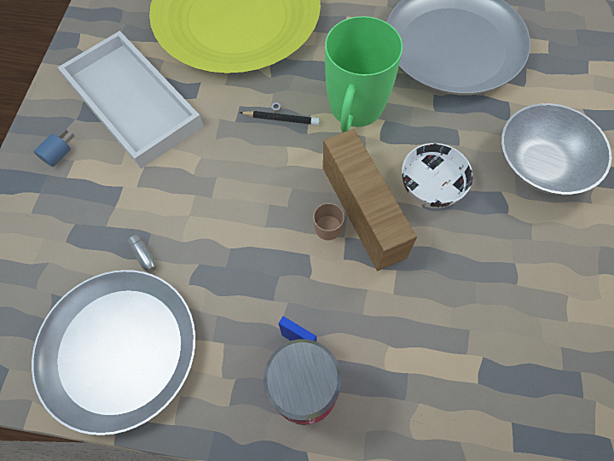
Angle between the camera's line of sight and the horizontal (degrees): 66
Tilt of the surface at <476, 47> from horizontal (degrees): 0
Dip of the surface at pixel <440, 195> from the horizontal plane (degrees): 0
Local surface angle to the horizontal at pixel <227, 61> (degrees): 21
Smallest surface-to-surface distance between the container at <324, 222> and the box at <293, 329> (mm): 123
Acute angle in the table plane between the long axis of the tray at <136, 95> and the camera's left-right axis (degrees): 49
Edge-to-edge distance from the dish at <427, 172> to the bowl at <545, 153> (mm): 43
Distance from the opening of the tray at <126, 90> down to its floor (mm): 20
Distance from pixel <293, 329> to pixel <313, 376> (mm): 73
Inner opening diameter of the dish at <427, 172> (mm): 89
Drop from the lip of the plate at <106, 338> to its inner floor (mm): 17
